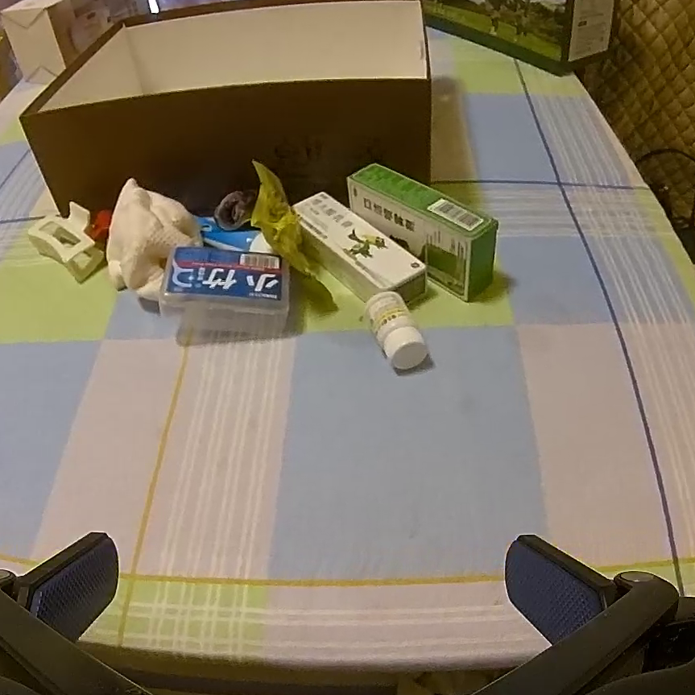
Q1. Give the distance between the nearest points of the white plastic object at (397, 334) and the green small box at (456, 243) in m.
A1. 0.04

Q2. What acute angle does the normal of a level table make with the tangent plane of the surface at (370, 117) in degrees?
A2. 1

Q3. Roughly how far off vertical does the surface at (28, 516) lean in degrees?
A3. 90

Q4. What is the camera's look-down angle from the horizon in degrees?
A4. 49

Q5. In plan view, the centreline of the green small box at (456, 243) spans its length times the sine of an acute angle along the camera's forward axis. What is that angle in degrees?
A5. 46

